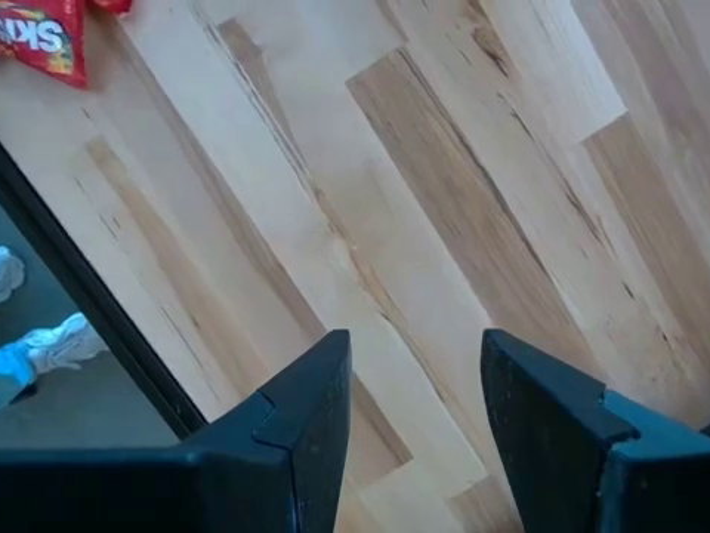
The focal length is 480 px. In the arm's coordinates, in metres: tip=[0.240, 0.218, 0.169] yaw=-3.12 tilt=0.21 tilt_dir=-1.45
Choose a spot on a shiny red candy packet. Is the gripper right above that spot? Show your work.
Shiny red candy packet: pixel (28, 30)
Where the gripper would land: (402, 251)
Gap right in the picture ~ -0.194 m
Gap up in the picture ~ 0.117 m
Picture right, in the arm's axes = (cos(yaw), sin(yaw)) = (cos(-3.12), sin(-3.12)) = (-1.000, -0.022)
Picture up, in the arm's axes = (-sin(yaw), cos(yaw)) = (0.022, -1.000)
Move = gap right * picture right + gap up * picture up = -0.194 * (-1.000, -0.022) + 0.117 * (0.022, -1.000) = (0.197, -0.113) m
New position = tip + move = (0.240, 0.218) + (0.197, -0.113) = (0.437, 0.105) m
Length of the move = sqrt(0.197**2 + (-0.113)**2) = 0.227 m
Lined up (within 0.02 m)? 0.227 >= 0.02, so no
